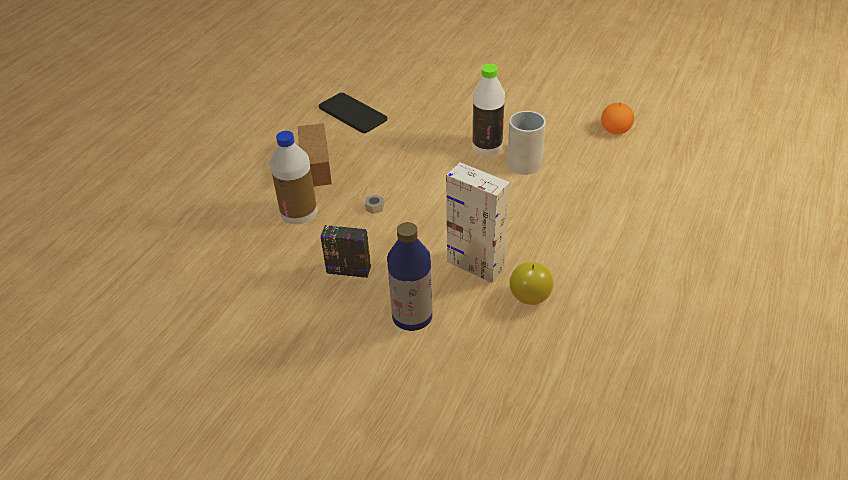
camera range to the box at <346, 251> - 1.27 m.
far object the phone at <353, 112> vs the nut at <374, 204> - The phone.
farther of the point at <234, 298> and the point at <484, 143> - The point at <484, 143>.
the point at <284, 53>–the phone at <353, 112> distance - 0.33 m.
3D dist the nut at <374, 204> to the point at <234, 298> - 0.31 m.
